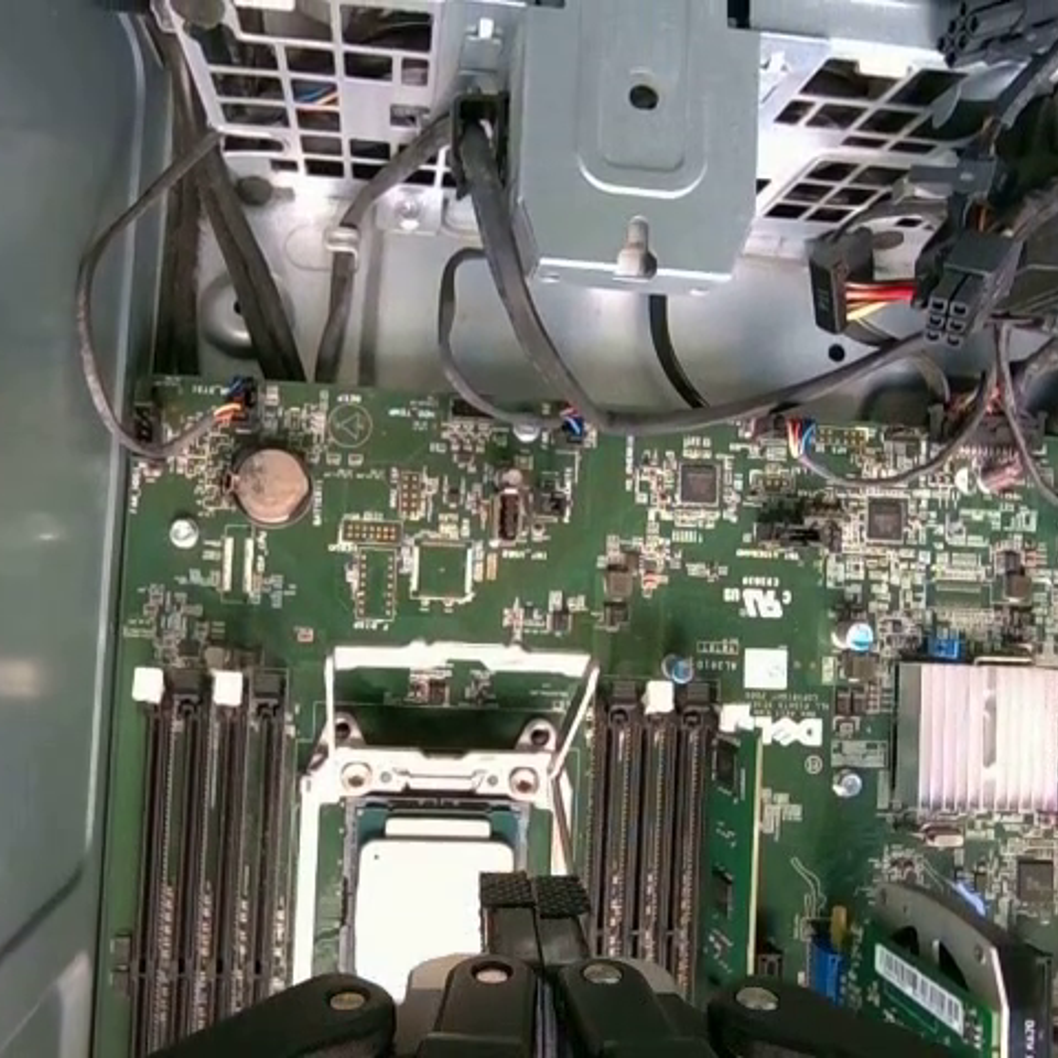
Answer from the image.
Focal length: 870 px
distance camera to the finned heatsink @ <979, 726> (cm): 24.9
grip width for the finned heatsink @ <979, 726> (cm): 4.6
